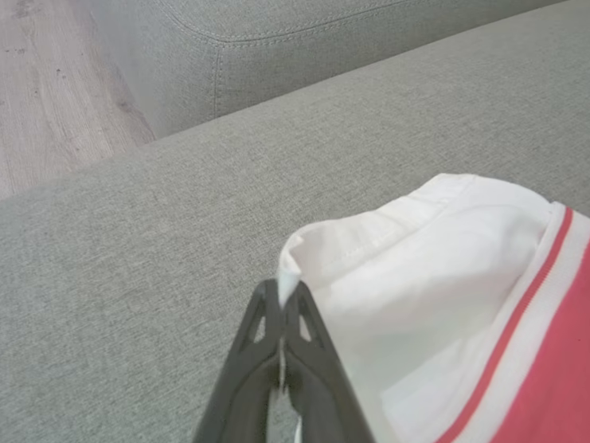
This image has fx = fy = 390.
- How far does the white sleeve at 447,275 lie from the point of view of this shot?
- 0.143m
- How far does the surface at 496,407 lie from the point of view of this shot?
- 0.127m
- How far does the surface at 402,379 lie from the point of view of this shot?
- 0.134m
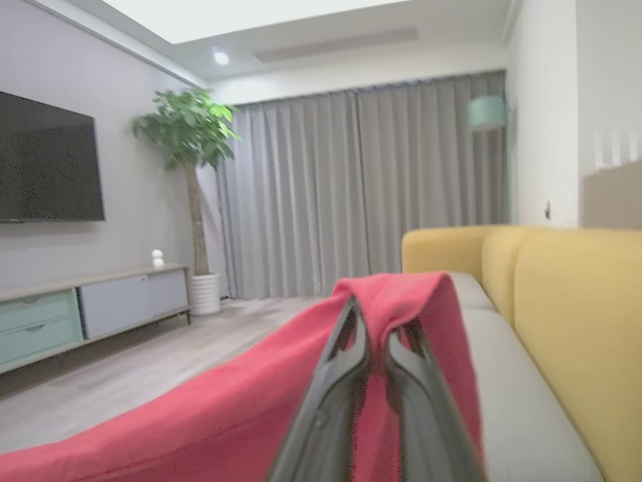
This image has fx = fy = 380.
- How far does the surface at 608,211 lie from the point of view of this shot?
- 1.234m
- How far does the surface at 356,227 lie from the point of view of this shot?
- 3.759m
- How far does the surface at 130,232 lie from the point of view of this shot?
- 3.119m
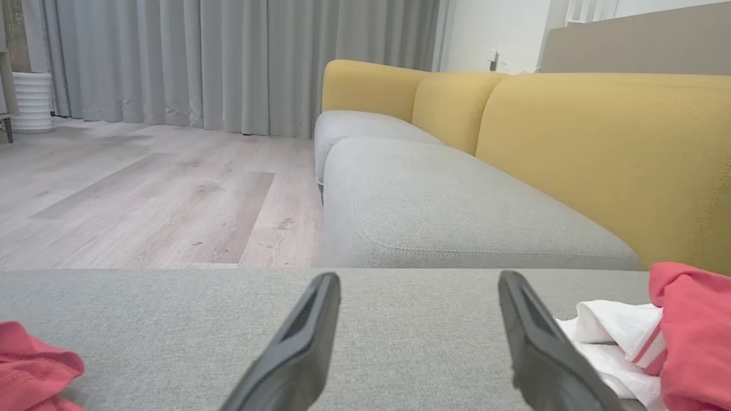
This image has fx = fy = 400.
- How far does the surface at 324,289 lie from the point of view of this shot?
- 0.095m
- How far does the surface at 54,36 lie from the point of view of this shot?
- 3.239m
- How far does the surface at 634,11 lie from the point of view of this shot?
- 1.570m
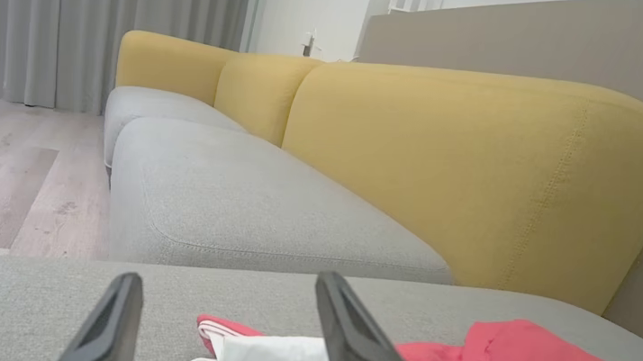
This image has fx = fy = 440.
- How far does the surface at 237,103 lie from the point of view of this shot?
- 2.255m
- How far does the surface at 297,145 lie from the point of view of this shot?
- 1.595m
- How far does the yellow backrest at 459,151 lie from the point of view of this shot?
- 0.930m
